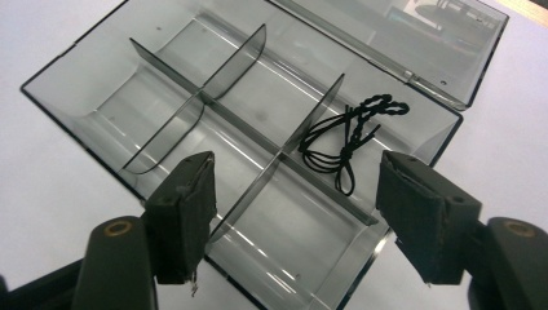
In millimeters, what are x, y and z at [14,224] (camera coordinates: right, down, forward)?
(-151, 41, 163)

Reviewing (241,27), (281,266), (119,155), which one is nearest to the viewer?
(281,266)

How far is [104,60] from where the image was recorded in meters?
0.17

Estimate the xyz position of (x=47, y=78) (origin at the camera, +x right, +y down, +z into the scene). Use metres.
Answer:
(-0.119, -0.040, 0.147)

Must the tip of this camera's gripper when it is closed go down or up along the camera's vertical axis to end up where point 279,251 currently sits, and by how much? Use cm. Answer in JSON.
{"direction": "down", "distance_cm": 4.7}

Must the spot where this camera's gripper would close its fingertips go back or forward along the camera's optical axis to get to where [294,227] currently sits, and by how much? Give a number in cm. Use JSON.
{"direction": "forward", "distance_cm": 4.6}

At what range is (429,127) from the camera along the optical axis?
155 millimetres

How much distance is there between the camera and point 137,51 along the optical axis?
0.596 ft

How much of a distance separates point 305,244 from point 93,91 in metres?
0.16

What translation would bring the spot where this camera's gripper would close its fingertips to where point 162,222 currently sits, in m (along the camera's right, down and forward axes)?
(-0.035, 0.010, -0.046)

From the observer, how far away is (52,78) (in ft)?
0.49

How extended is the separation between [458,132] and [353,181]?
81mm

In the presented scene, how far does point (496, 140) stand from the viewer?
176 mm

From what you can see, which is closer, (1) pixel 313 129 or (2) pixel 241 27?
(1) pixel 313 129

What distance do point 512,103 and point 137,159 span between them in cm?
24.1

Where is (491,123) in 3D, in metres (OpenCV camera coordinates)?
(0.141, -0.020, 0.180)

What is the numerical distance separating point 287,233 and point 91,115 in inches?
5.78

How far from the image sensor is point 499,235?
0.06 meters

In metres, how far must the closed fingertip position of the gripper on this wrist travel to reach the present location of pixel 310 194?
0.06

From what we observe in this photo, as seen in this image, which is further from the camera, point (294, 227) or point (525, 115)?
point (525, 115)

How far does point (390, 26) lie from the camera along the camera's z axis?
0.659 ft

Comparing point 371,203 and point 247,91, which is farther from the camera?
point 247,91

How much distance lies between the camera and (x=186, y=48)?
198 mm

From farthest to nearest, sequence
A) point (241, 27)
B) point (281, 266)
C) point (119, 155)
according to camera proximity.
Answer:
point (241, 27) > point (119, 155) > point (281, 266)

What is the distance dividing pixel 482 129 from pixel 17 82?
311mm

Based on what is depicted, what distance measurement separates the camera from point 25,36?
20.2cm

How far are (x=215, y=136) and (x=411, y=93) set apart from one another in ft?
0.37
